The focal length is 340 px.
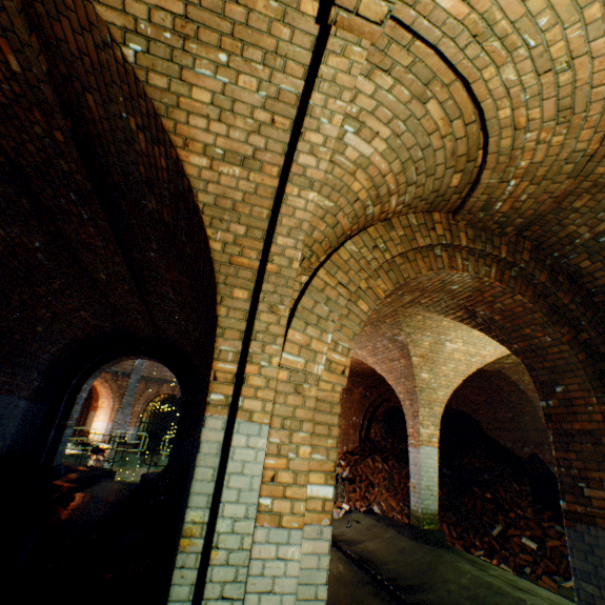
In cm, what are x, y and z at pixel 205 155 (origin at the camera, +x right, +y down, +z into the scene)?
(-79, -121, 276)

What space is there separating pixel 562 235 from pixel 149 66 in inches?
176

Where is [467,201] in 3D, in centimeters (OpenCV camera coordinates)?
(178, -109, 358)

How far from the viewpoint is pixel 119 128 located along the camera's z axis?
126 inches

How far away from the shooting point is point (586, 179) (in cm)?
322

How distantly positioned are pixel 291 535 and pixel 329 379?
3.90 feet

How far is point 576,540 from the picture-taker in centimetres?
382

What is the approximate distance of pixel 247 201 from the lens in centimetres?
294

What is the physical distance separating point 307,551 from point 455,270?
315 centimetres

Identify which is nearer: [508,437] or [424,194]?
[424,194]

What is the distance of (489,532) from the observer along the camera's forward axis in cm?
865

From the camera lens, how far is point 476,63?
2317 mm

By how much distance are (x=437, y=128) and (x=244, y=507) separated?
3386mm

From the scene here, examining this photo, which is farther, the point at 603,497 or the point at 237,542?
the point at 603,497

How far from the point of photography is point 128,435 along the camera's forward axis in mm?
23426

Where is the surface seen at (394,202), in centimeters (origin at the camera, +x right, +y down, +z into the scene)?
(95, -104, 347)

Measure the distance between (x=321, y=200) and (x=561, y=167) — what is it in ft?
7.27

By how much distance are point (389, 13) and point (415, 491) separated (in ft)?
28.2

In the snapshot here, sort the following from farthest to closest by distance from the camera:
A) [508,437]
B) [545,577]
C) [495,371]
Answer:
[508,437] > [495,371] > [545,577]

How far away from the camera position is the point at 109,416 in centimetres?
2297

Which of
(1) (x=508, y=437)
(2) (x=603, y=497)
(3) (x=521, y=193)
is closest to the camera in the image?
(3) (x=521, y=193)

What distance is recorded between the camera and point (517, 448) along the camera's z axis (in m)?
10.9

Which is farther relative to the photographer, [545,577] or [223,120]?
[545,577]
